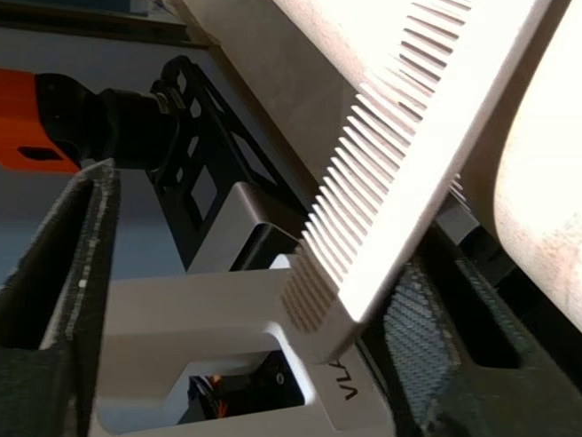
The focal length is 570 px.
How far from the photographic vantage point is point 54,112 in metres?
0.543

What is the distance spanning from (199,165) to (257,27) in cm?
101.3

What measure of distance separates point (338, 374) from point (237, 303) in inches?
3.27

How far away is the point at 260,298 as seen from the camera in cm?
42.4

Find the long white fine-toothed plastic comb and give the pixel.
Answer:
(399,139)

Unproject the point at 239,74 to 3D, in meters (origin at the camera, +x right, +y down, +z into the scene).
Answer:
(-0.150, -0.409, 1.615)

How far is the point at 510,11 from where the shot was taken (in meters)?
0.082

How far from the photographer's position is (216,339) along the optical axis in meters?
0.400

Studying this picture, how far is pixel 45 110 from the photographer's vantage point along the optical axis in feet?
1.765

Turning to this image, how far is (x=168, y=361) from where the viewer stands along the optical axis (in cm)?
39.6

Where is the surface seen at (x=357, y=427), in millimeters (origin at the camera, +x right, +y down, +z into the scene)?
(40, 132, 379)

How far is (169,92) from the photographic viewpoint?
0.626m

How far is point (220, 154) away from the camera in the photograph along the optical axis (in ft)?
1.938
